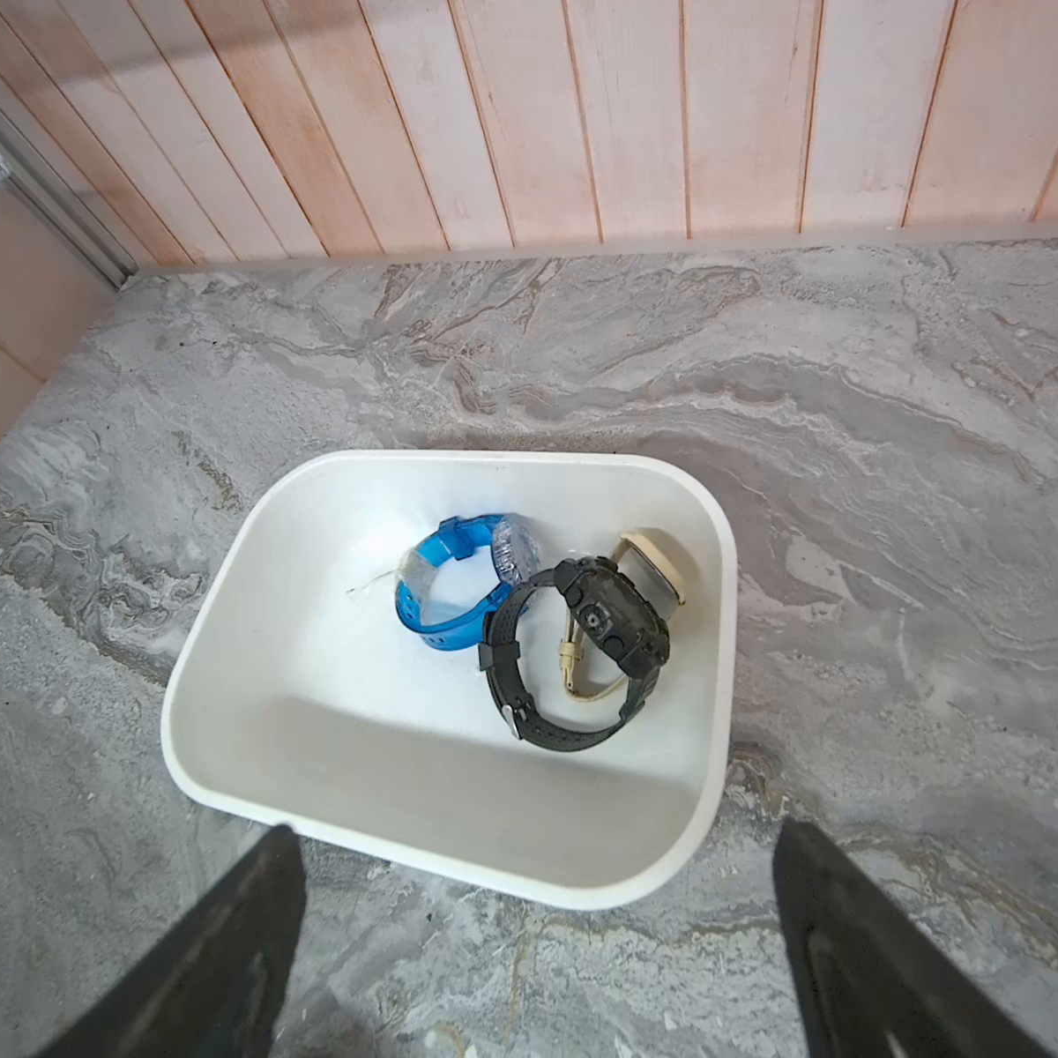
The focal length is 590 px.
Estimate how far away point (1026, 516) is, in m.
0.273
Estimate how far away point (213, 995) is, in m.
0.070
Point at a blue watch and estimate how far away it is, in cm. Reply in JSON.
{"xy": [459, 538], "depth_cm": 32.2}
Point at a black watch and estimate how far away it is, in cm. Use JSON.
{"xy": [612, 611], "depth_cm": 23.4}
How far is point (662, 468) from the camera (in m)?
0.256
